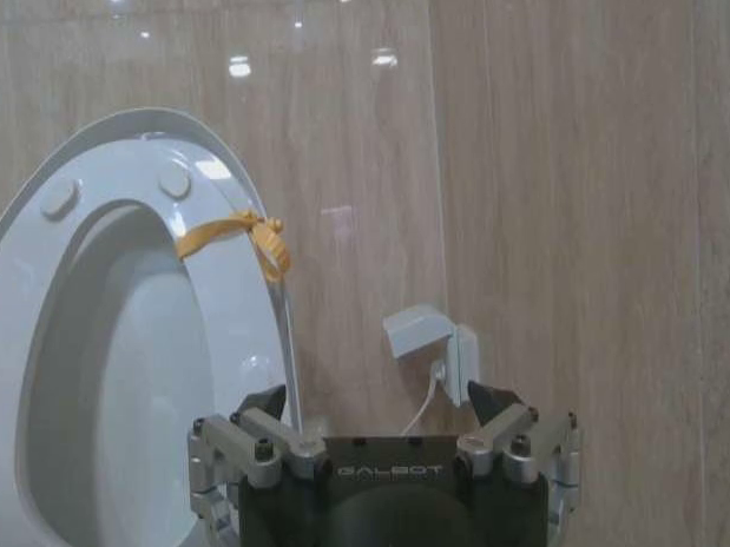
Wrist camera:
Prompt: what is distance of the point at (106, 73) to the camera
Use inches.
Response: 28.1 in

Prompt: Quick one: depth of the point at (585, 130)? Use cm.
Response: 38.8 cm

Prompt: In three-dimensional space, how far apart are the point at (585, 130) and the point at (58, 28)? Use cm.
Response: 88.7 cm

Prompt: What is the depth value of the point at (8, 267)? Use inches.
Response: 16.4 in

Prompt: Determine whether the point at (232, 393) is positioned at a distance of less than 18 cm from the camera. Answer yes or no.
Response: no

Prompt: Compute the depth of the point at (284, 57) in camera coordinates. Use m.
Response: 0.747 m

